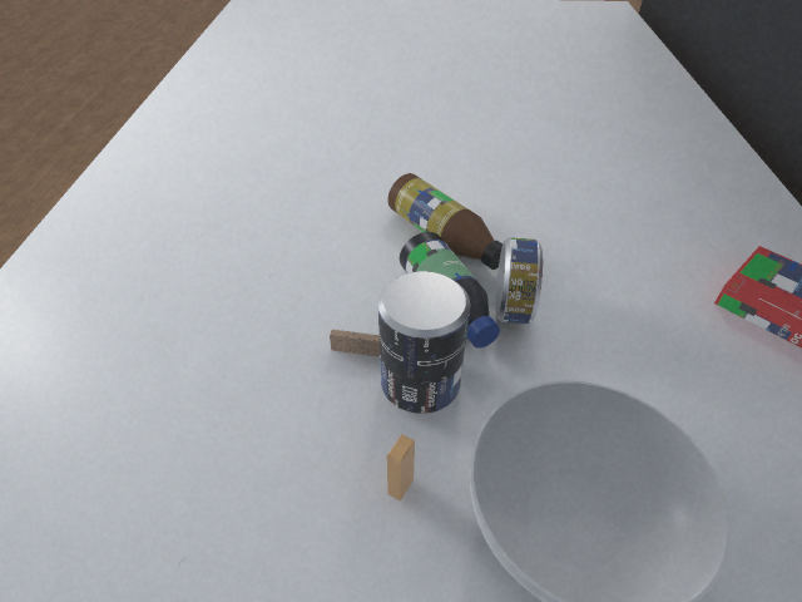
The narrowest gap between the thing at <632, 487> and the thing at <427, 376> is 5cm.
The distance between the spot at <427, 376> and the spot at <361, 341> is 10cm.
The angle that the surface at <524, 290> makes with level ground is 60°.
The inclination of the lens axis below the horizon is 45°.
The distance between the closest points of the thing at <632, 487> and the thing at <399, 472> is 4cm.
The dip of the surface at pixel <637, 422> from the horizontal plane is 72°.
